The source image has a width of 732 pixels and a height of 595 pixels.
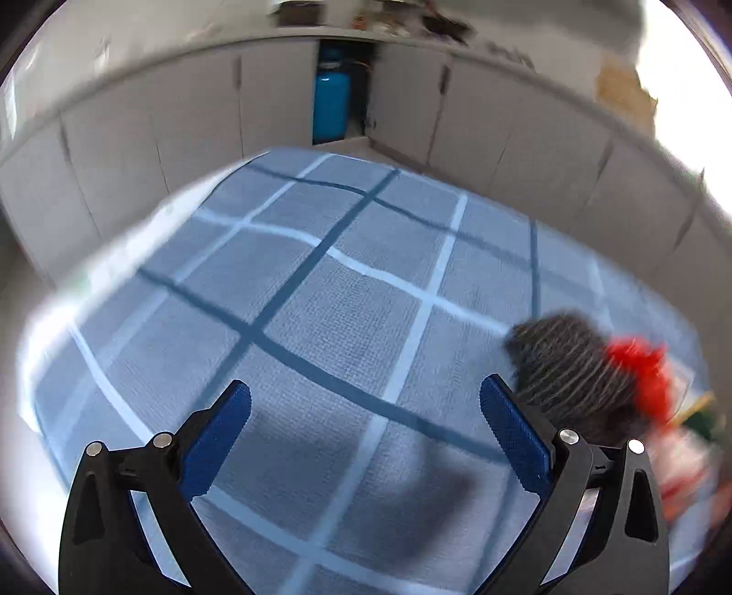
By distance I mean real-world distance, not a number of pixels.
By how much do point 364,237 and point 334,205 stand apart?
63 mm

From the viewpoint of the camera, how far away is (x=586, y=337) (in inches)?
6.56

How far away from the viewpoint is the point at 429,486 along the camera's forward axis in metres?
0.144

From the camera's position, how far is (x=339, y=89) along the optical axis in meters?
1.257

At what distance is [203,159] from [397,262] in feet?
3.889

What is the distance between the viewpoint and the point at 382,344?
0.670 ft

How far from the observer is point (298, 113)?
1148mm

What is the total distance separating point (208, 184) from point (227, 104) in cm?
93.6

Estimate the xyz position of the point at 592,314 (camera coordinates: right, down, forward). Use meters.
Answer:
(0.262, 0.016, 0.245)

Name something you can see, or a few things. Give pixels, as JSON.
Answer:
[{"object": "red bag", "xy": [645, 370]}]

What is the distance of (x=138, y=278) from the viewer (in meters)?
0.224

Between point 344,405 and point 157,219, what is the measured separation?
13.20 inches

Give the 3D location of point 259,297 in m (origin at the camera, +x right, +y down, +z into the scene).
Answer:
(-0.083, -0.003, 0.215)

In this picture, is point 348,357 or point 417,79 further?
point 417,79

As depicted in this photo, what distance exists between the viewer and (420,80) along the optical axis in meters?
1.088

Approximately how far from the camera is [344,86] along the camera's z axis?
4.152ft

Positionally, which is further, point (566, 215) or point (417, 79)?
point (417, 79)
